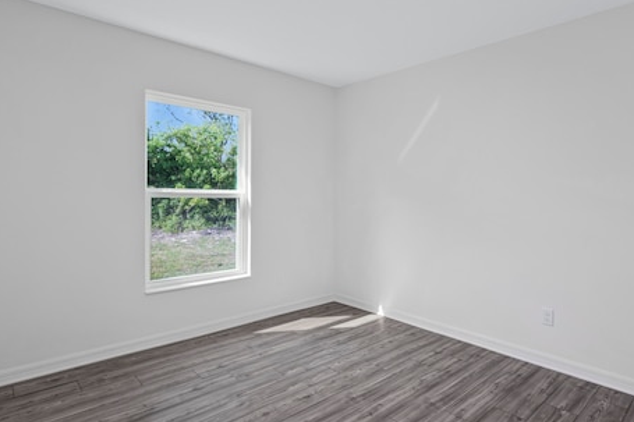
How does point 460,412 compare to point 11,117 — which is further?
point 11,117

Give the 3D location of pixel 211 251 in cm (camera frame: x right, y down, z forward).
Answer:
(-96, 37, 381)

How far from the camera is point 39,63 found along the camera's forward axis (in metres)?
2.83

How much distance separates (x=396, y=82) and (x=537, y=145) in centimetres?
157

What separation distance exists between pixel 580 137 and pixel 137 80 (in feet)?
10.9

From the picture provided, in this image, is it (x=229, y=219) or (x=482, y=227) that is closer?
(x=482, y=227)

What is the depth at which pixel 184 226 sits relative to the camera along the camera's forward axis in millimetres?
3633

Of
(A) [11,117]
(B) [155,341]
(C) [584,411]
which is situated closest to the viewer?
(C) [584,411]

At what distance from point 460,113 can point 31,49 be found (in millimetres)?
3177

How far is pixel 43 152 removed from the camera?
2864 mm

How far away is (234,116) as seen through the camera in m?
3.90

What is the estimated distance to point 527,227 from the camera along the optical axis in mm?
2927

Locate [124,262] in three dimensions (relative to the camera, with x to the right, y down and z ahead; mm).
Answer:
(-1453, 390, 3226)

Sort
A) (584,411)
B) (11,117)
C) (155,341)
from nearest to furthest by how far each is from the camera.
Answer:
(584,411)
(11,117)
(155,341)

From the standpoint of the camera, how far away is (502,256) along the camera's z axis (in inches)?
121

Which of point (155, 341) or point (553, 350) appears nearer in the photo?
point (553, 350)

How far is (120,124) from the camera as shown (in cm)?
316

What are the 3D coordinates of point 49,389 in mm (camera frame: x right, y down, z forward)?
(-1666, 1119, 2720)

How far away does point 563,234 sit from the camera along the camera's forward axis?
107 inches

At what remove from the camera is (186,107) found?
3.59 metres

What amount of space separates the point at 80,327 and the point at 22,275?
53 cm

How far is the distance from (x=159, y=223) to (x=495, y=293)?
282cm

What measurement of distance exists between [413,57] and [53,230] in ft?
10.2
